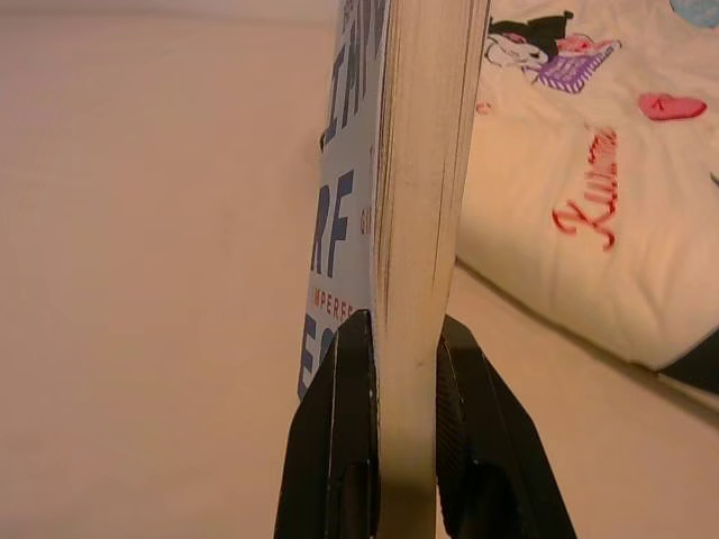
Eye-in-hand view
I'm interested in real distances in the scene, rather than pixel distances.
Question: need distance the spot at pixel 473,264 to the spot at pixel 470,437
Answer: 30.0 cm

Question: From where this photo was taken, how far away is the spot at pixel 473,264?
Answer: 35.7 cm

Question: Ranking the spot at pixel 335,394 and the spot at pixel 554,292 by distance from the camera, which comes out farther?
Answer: the spot at pixel 554,292

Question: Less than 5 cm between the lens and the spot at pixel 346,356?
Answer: no

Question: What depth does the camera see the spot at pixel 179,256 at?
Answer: 35.5 cm

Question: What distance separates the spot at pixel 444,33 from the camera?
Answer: 8.2 cm

